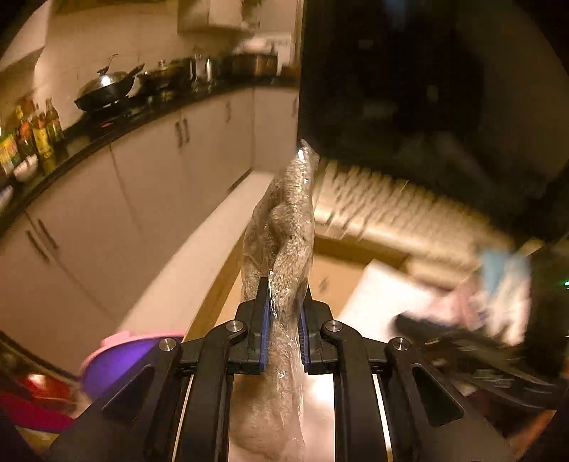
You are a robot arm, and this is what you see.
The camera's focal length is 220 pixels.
Depth reading at the spot at <274, 116>? In centimetres, please. Roughly is fine. Tell me briefly. Somewhere near 140 cm.
Locate the dark kitchen counter and estimate the distance from the camera (centimetres). Write "NOT_FOUND" for anything that's not in the picture. <117, 124>, 57 cm
